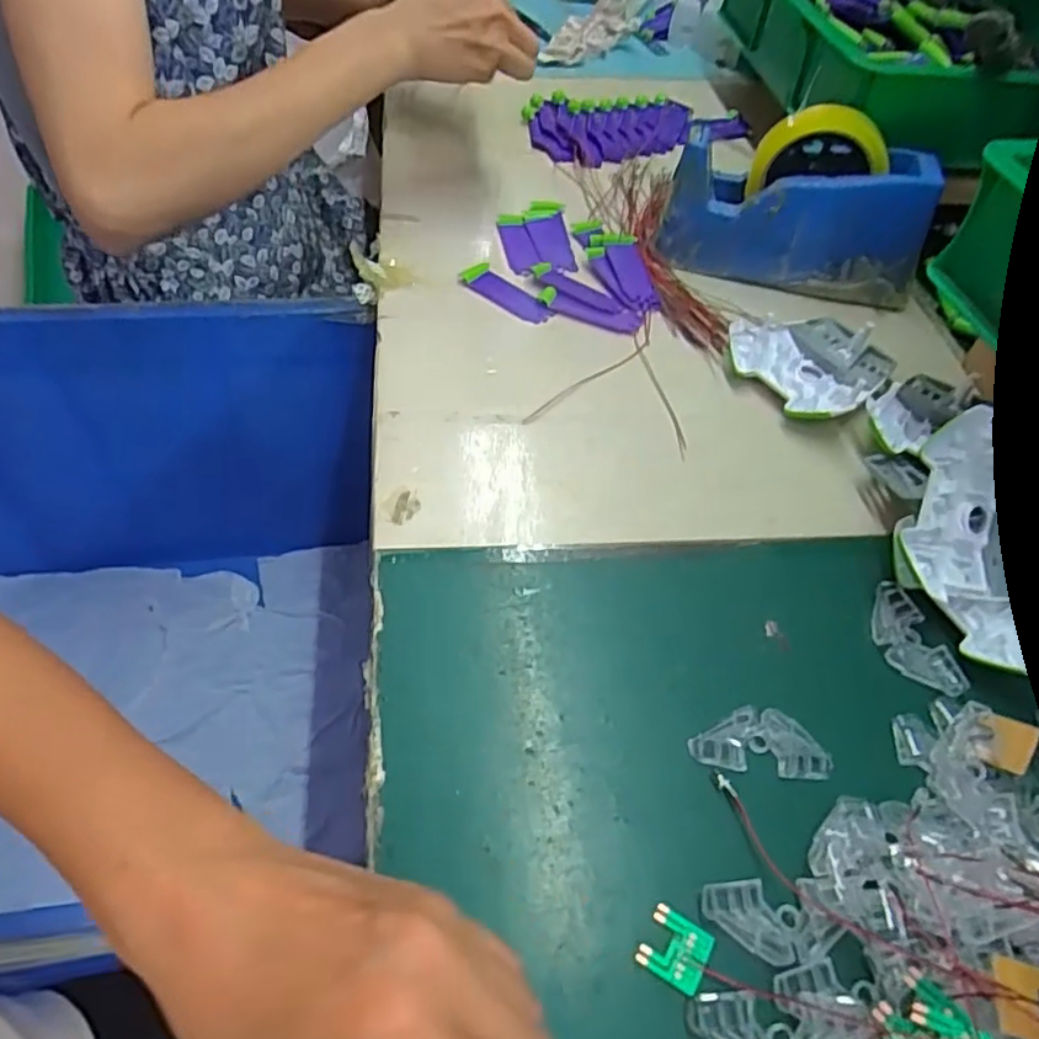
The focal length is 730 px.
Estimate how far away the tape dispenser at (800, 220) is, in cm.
56.5
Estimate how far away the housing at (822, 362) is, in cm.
52.0
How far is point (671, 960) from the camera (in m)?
0.29
